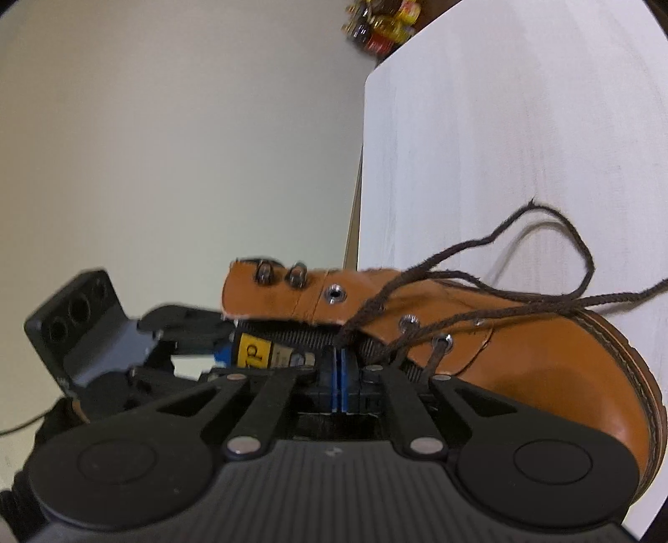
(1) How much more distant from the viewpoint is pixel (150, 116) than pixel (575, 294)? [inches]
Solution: 34.9
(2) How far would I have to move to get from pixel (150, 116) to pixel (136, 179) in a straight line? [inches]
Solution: 11.4
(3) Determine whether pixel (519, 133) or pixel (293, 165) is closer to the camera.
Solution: pixel (519, 133)
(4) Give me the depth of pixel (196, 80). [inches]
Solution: 40.9
